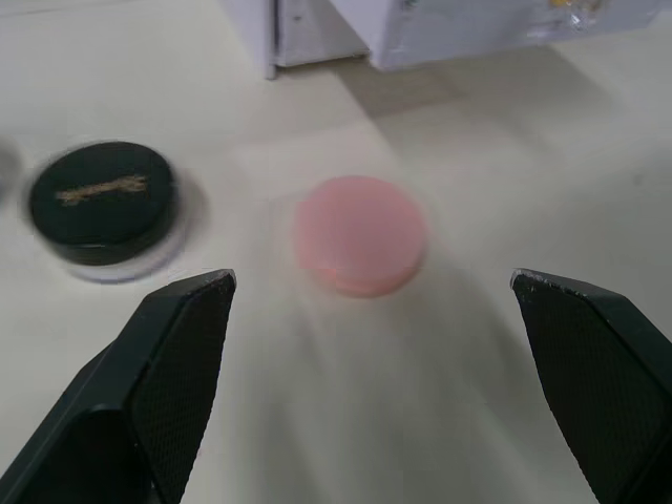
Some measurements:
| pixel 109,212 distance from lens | 6 inches. |
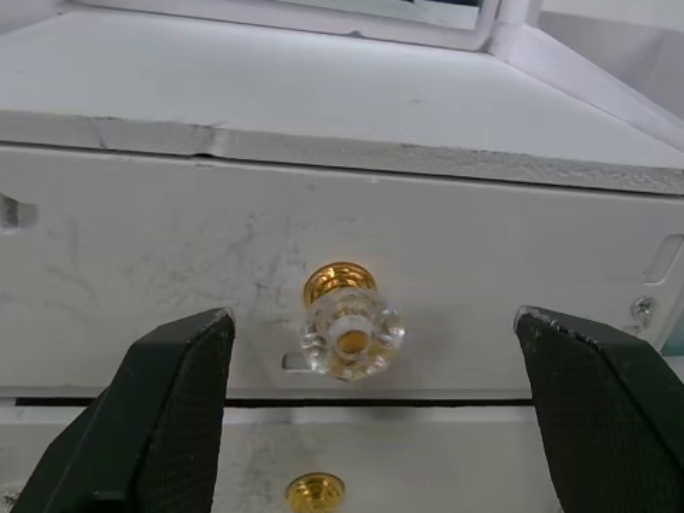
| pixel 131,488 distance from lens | 2 inches. |
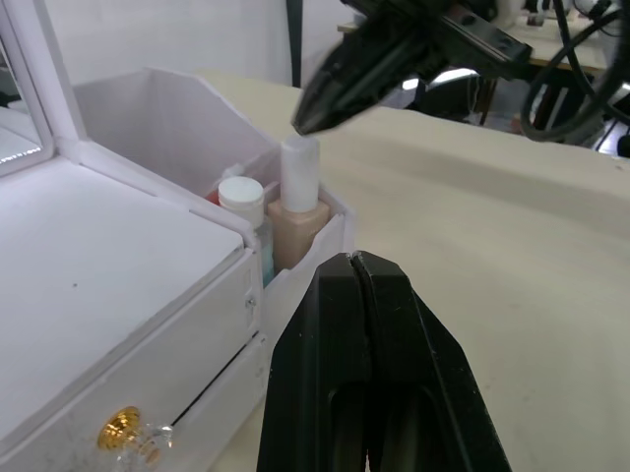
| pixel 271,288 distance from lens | 8 inches. |
